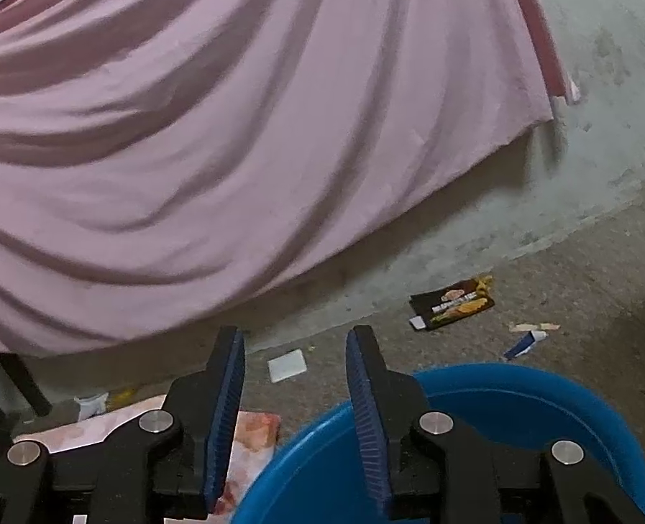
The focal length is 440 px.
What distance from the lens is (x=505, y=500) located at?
6.7cm

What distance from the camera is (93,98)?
0.851 meters

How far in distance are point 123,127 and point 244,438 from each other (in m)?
0.803

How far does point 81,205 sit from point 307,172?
0.546 metres

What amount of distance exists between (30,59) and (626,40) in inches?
62.20

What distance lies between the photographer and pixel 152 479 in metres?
0.065

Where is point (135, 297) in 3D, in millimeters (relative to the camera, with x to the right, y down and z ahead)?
(-451, 92, 1006)

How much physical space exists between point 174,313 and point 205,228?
0.226 m

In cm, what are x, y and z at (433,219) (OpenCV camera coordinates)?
(28.2, -10.4, 109.8)

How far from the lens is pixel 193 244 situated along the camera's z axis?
0.985 m

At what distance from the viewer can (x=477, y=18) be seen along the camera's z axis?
0.829 m

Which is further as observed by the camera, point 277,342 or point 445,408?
point 277,342

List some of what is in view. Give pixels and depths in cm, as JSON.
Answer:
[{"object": "black snack packet", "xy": [453, 302], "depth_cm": 111.8}, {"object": "white square", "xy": [287, 364], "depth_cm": 112.9}, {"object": "blue plastic basin", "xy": [543, 395], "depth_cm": 26.3}]

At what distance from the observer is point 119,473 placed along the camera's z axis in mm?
62

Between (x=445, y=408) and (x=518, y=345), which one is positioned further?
(x=518, y=345)

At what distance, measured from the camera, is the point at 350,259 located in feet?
3.697

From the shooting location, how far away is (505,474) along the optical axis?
0.226 ft
